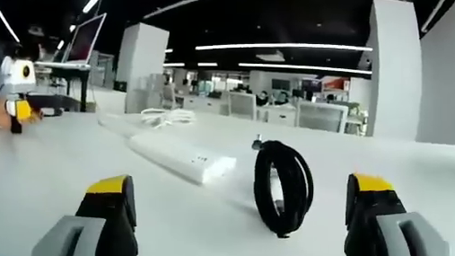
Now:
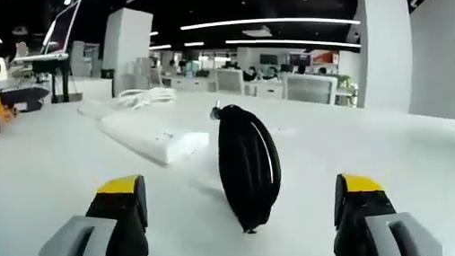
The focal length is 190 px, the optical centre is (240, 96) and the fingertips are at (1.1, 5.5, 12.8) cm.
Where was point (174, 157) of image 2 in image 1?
[208, 178]
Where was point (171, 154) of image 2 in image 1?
[206, 176]
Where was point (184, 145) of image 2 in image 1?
[216, 167]
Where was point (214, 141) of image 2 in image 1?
[247, 166]
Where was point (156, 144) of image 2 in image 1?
[191, 165]
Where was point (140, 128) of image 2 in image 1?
[173, 149]
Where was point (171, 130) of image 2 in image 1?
[204, 154]
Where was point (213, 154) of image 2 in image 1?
[243, 177]
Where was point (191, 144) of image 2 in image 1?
[221, 167]
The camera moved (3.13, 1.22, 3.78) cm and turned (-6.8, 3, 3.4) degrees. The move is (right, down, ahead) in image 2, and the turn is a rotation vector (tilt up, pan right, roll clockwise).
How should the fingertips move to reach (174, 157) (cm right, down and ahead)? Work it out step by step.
In image 1: (208, 178)
Lens distortion: too large to triangulate
Depth by eye ≈ 23.0 cm
Right of the camera ≈ -8.7 cm
Down from the camera ≈ 8.1 cm
Offset = (right, down, depth) - fingertips = (-8.7, 8.1, 23.0) - (1.1, 5.5, 12.8) = (-9.8, 2.6, 10.2) cm
Is that point where the fingertips would close? no
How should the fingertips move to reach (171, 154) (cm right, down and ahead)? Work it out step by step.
In image 1: (206, 176)
Lens distortion: too large to triangulate
Depth by eye ≈ 22.5 cm
Right of the camera ≈ -8.8 cm
Down from the camera ≈ 7.6 cm
Offset = (right, down, depth) - fingertips = (-8.8, 7.6, 22.5) - (1.1, 5.5, 12.8) = (-9.9, 2.1, 9.7) cm
Is that point where the fingertips would close? no
